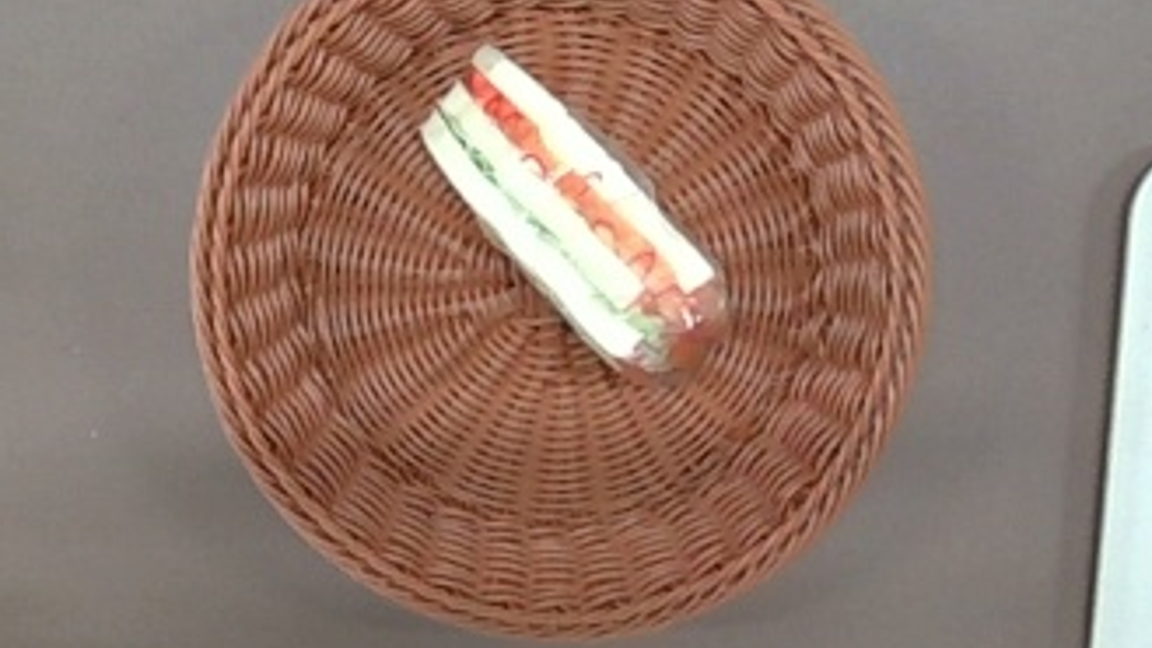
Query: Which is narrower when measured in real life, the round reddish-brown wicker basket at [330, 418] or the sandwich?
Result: the sandwich
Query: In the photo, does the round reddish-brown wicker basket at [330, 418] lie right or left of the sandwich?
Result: left
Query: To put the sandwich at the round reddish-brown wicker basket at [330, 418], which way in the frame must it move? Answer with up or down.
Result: down
